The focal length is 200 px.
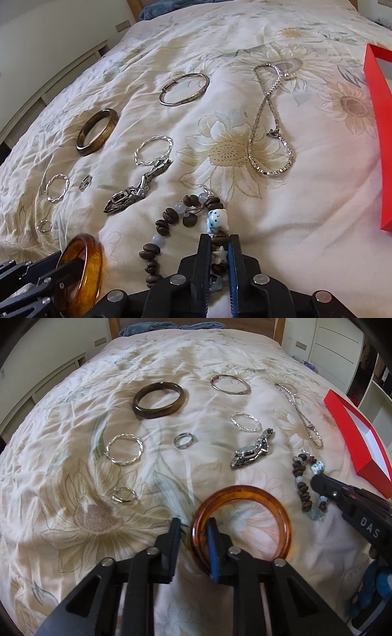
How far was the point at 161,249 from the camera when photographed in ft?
0.382

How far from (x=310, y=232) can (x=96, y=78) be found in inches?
22.07

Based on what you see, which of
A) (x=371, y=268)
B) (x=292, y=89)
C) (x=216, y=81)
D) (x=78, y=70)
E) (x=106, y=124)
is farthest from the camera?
(x=78, y=70)

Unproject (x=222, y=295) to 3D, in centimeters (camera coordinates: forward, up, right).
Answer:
(8.6, -6.9, 1.2)

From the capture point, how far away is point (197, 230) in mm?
118

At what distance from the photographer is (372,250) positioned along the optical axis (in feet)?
0.219

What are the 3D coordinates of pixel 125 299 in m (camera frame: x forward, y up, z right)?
(0.058, -0.051, -0.028)

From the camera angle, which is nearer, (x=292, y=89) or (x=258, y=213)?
(x=258, y=213)

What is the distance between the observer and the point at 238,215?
0.113 m

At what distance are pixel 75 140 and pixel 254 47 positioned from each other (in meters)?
0.307

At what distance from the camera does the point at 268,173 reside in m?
0.126

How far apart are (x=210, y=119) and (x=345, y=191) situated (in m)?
0.122

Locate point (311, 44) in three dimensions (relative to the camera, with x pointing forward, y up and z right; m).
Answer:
(0.251, 0.196, 0.177)

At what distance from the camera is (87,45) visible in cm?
153.8

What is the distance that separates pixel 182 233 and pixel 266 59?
9.50 inches

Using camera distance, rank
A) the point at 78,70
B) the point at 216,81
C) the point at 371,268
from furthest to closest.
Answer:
the point at 78,70 → the point at 216,81 → the point at 371,268

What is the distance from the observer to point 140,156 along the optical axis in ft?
0.621

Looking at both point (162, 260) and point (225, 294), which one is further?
point (162, 260)

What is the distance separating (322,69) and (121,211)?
0.840 feet

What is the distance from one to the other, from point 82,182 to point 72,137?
0.106m

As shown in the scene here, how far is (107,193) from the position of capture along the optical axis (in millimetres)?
170

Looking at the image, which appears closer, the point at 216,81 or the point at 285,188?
the point at 285,188

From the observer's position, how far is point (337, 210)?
9.1cm
